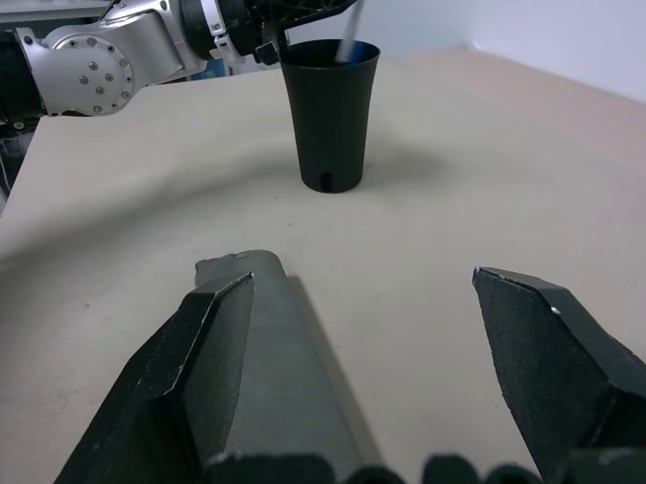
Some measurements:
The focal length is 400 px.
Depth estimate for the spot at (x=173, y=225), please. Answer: 31.2 centimeters
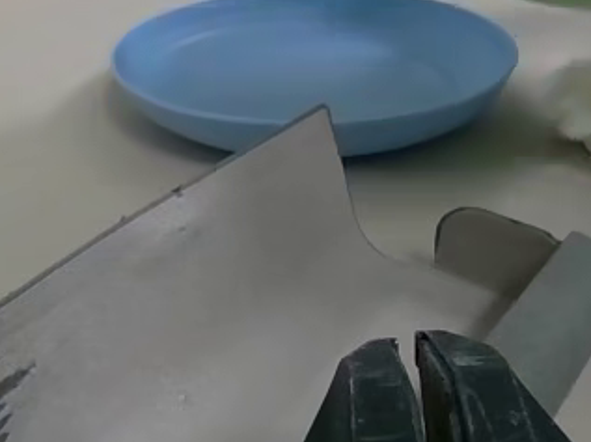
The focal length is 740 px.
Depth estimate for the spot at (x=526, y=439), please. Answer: 6.8 centimeters
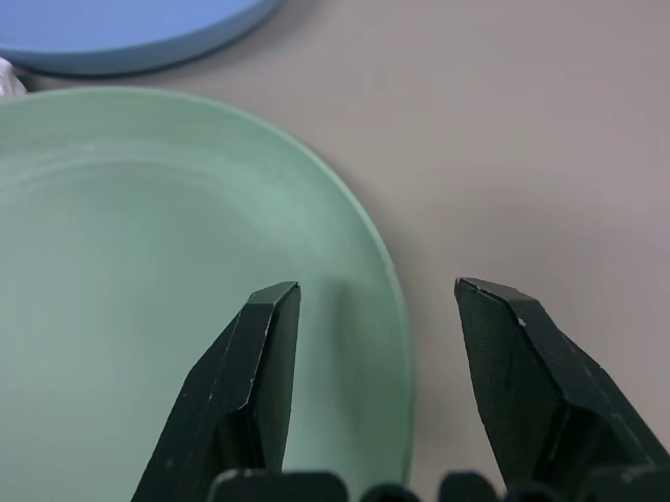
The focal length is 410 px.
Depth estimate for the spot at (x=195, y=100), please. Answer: 13.8 centimeters
